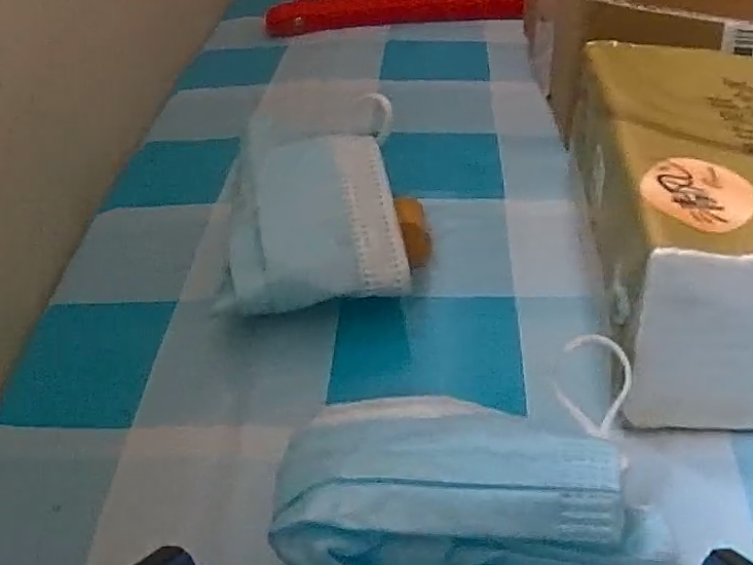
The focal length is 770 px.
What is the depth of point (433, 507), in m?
0.147
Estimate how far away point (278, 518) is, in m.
0.152
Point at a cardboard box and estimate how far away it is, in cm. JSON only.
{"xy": [751, 214], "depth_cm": 17.0}
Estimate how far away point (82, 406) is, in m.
0.208
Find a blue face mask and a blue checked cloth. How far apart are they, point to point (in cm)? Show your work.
Blue face mask: at (311, 210), depth ≈ 22.1 cm
Blue checked cloth: at (146, 413), depth ≈ 20.6 cm
Difference in the image plane ≈ 7.5 cm
Depth difference = 22.1 - 20.6 = 1.5 cm
Total distance = sqrt(difference in the image plane^2 + depth difference^2) = sqrt(7.5^2 + 1.5^2) = 7.6 cm
